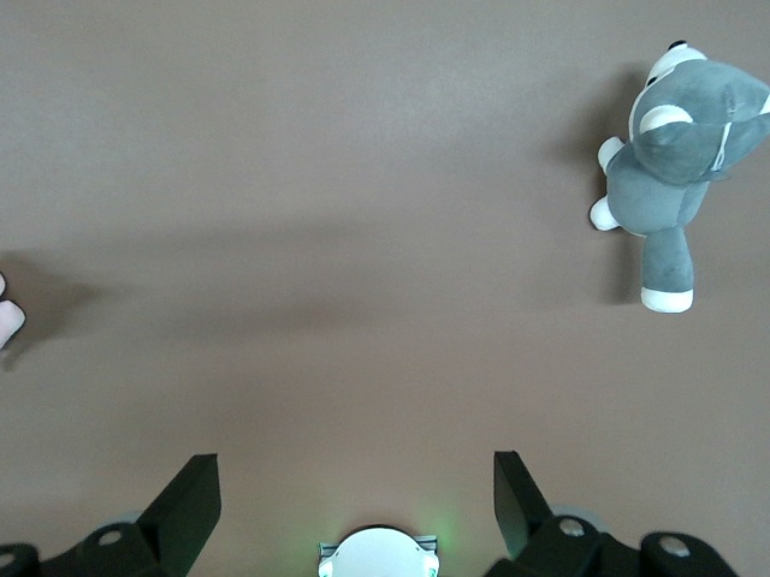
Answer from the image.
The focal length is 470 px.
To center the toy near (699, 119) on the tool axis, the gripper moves 11.6 in to the right and 7.2 in up.
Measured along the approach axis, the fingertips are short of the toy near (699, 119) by 10.7 in.
